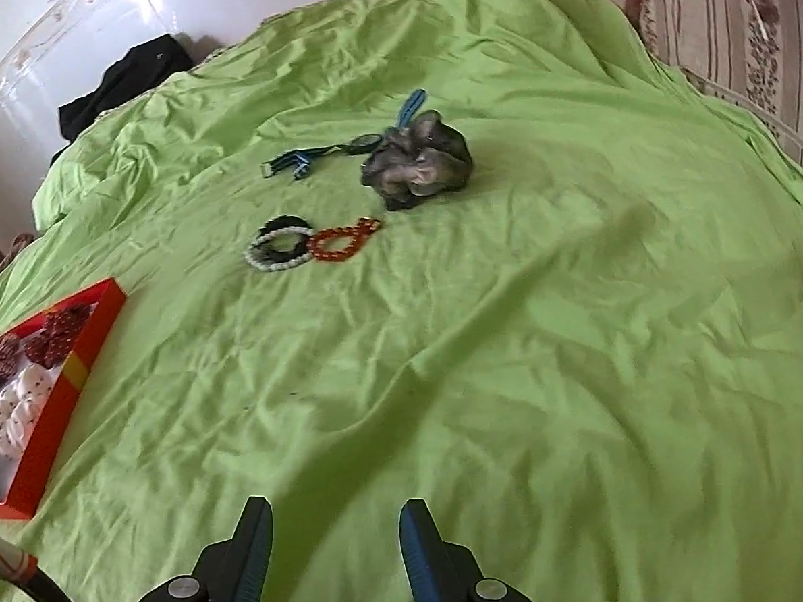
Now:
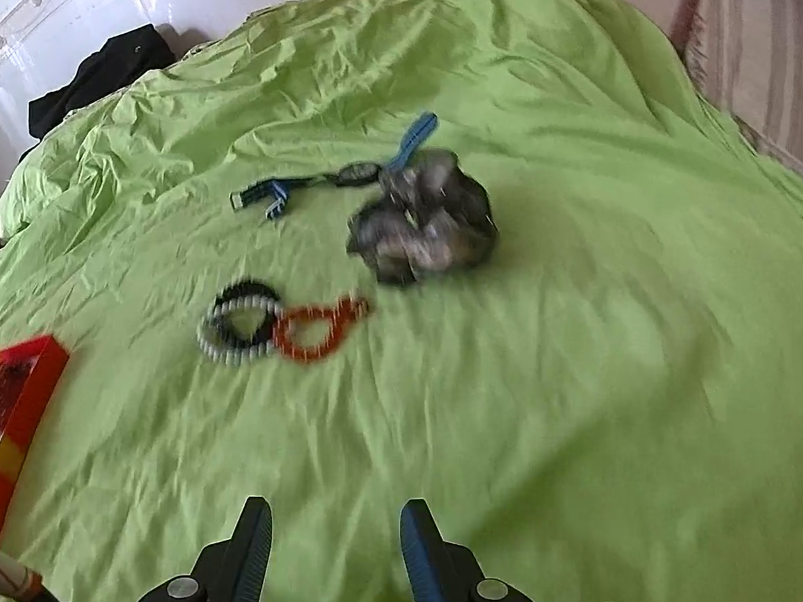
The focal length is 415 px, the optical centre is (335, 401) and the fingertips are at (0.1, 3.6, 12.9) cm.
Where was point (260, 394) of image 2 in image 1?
[301, 285]
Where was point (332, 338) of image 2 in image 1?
[354, 245]
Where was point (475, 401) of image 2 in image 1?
[463, 263]
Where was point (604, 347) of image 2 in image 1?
[558, 223]
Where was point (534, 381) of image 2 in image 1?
[505, 247]
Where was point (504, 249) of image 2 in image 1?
[481, 176]
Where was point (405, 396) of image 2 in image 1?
[412, 268]
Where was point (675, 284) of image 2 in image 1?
[618, 185]
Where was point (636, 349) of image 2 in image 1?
[583, 222]
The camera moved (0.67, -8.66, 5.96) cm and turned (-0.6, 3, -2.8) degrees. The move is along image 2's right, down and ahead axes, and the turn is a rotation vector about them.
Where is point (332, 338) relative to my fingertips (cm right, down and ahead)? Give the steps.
Same point in image 1: (354, 245)
Lens distortion: too large to triangulate
Estimated depth ≈ 24.3 cm
Right of the camera = (x - centre x) * depth / focal length = (332 - 335) * 24.3 / 415 = -0.2 cm
Down from the camera = (y - centre y) * depth / focal length = (338 - 401) * 24.3 / 415 = -3.7 cm
Offset = (right, down, depth) - fingertips = (-0.2, -3.7, 24.3) - (0.1, 3.6, 12.9) = (-0.3, -7.3, 11.4) cm
Between the fingers? no
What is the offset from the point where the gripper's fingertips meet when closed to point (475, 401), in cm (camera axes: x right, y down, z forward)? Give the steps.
Same point in image 1: (463, 263)
Lens distortion: too large to triangulate
Estimated depth ≈ 19.0 cm
Right of the camera ≈ 6.7 cm
Down from the camera ≈ 0.0 cm
Offset = (right, down, depth) - fingertips = (6.7, 0.0, 19.0) - (0.1, 3.6, 12.9) = (6.6, -3.6, 6.1) cm
Between the fingers? no
